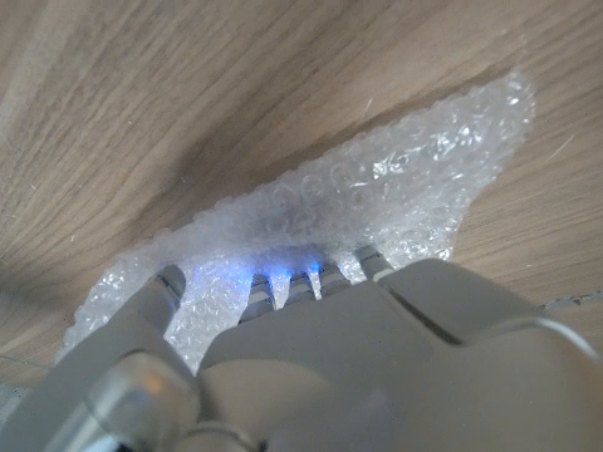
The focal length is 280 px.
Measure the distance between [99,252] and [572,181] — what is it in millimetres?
244

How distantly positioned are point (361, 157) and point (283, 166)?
33 mm

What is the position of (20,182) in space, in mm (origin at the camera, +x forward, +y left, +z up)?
(124, 143, 21)

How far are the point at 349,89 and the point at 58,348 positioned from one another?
35.1 cm

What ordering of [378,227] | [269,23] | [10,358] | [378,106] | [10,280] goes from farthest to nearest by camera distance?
[10,358] > [10,280] > [378,227] > [378,106] > [269,23]

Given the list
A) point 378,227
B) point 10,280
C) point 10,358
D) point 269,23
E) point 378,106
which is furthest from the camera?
point 10,358

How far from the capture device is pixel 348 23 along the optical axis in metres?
0.094

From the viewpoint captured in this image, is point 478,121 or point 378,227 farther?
point 378,227

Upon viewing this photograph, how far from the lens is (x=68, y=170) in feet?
0.397

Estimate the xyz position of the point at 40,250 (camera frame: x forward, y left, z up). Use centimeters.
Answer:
(15.8, 16.8, -1.4)

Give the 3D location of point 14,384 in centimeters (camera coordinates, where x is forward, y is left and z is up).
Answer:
(33.8, 40.7, -20.8)

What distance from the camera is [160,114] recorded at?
0.353 feet

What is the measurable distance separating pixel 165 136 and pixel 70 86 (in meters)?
0.037

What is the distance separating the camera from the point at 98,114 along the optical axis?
0.106 metres

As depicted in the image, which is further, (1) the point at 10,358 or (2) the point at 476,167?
(1) the point at 10,358

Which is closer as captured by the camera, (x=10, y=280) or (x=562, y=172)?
(x=562, y=172)

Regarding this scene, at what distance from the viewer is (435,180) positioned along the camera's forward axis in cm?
12.4

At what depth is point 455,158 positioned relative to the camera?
11.9cm

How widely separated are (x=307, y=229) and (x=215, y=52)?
77 millimetres

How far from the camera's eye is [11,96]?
0.322 feet

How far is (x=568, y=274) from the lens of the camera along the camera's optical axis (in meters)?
0.187

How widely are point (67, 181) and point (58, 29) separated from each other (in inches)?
2.61

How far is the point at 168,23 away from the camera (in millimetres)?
89
